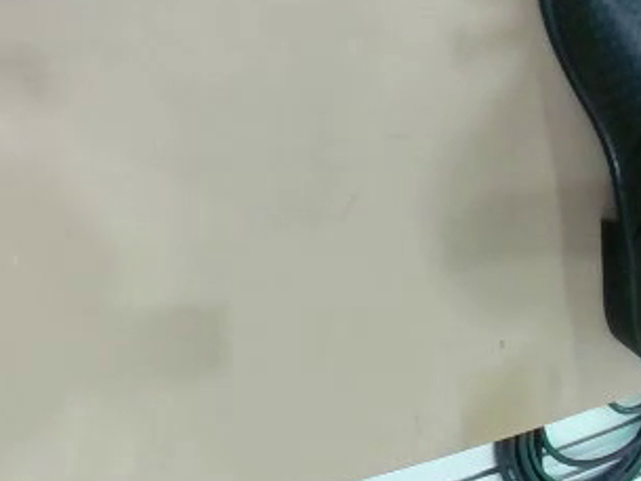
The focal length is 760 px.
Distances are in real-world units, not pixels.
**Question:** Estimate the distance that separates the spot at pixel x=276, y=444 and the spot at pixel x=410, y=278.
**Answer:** 9.6 cm

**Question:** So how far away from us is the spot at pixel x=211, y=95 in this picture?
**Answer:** 29.4 cm

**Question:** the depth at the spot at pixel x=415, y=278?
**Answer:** 33.9 cm

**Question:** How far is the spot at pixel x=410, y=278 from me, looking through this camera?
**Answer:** 33.8 cm

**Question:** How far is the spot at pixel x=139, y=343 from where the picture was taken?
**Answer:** 30.5 cm

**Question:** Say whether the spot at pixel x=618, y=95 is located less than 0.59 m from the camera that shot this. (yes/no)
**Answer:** yes

